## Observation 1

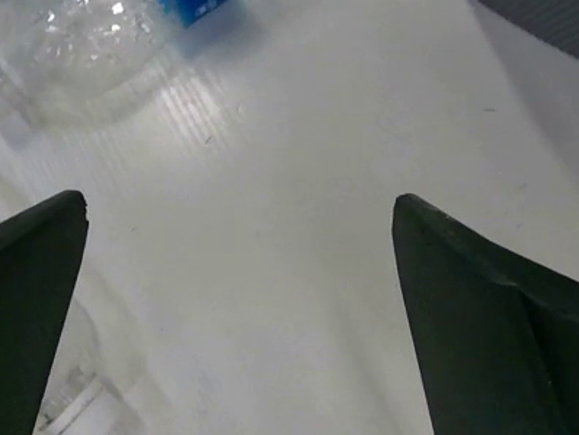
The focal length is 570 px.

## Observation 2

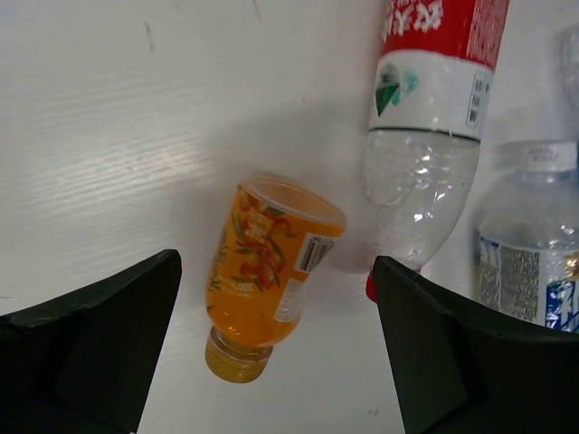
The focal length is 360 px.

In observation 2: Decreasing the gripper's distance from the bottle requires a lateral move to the right.
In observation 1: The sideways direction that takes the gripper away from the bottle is right.
